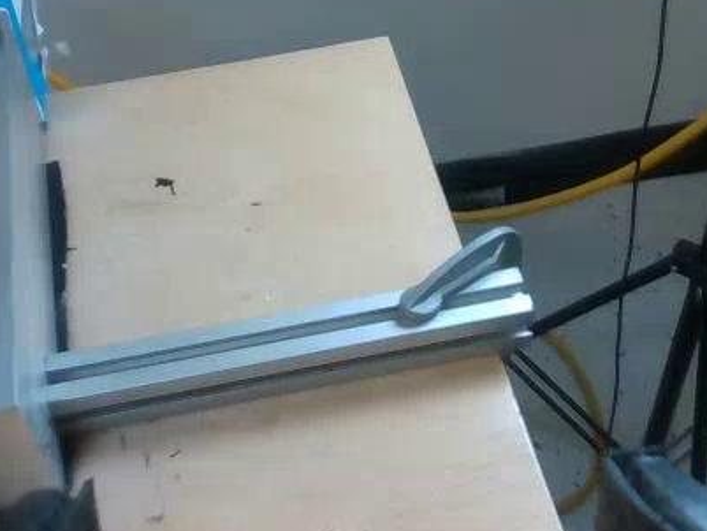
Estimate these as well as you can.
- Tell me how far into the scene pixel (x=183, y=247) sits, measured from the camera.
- 60.7 centimeters
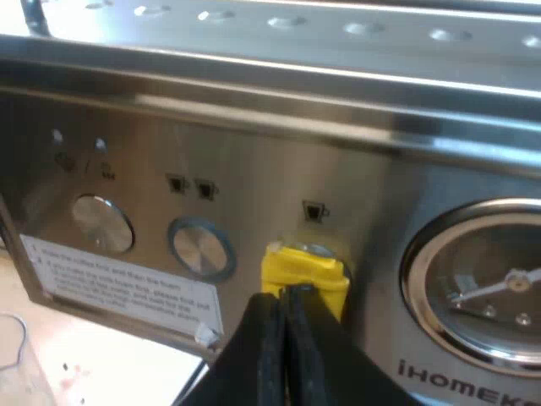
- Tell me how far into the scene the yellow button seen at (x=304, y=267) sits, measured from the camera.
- 12.8 centimeters
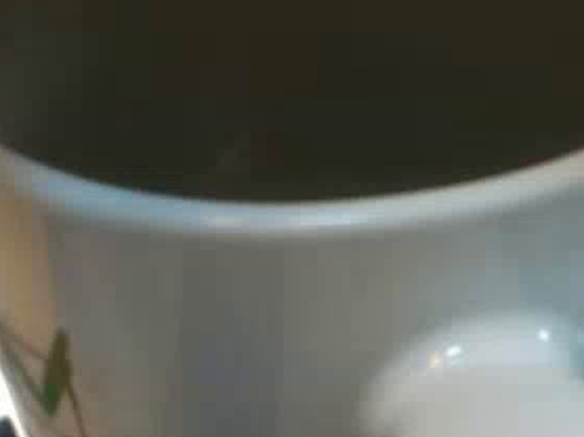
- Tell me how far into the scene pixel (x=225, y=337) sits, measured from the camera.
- 10.2 centimeters
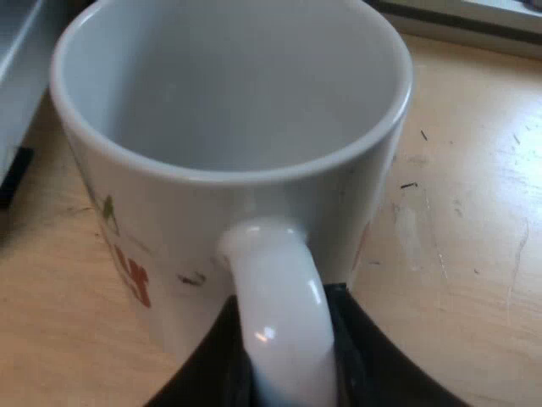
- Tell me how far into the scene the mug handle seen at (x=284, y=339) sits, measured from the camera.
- 8.7 centimeters
